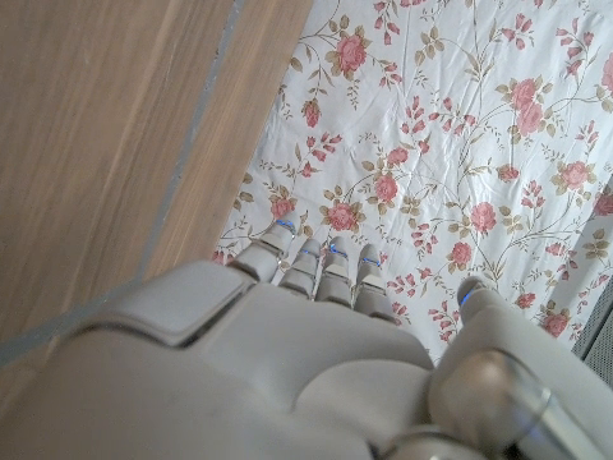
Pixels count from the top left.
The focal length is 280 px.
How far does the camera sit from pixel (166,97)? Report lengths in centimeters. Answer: Roughly 24.8cm from the viewpoint.
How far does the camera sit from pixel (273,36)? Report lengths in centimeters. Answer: Roughly 41.4cm from the viewpoint.
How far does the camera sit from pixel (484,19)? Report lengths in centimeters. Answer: Roughly 52.0cm from the viewpoint.
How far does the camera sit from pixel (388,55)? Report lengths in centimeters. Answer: Roughly 54.3cm from the viewpoint.
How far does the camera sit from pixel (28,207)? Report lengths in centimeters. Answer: Roughly 17.7cm from the viewpoint.
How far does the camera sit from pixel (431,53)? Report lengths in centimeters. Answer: Roughly 53.7cm from the viewpoint.
